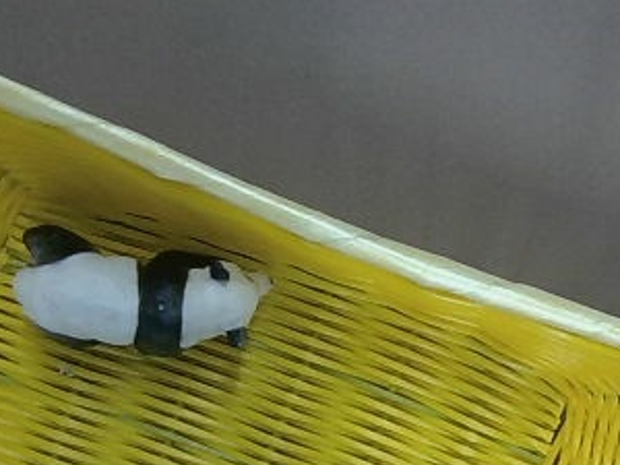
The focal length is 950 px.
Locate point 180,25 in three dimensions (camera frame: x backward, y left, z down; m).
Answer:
(-0.363, 0.046, -0.075)

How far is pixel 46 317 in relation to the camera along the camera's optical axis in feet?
1.062

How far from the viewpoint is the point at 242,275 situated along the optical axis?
1.089 feet

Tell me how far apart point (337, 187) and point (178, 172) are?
83mm

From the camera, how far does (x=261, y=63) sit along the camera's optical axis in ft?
1.190

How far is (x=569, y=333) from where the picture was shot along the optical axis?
0.950 feet

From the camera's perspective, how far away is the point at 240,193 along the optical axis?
294 mm

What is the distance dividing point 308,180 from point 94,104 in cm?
8.2

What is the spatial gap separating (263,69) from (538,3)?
0.105 m

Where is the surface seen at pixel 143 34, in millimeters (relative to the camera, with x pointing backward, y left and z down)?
(-364, 59, -71)

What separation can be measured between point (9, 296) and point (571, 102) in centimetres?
22.1

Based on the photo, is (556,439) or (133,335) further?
(556,439)

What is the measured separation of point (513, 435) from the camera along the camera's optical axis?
1.150 ft

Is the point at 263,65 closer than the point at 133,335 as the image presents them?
No

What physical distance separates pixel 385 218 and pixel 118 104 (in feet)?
0.347

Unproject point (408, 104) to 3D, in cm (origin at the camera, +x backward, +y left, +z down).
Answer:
(-36.0, -3.7, -4.8)

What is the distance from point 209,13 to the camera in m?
0.363

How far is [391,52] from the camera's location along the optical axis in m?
0.360

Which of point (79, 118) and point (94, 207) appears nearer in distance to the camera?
point (79, 118)

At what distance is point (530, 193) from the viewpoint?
359mm

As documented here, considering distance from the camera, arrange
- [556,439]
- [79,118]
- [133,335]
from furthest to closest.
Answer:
[556,439] → [133,335] → [79,118]

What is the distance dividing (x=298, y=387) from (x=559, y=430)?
100mm

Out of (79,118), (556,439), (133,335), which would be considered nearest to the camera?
(79,118)
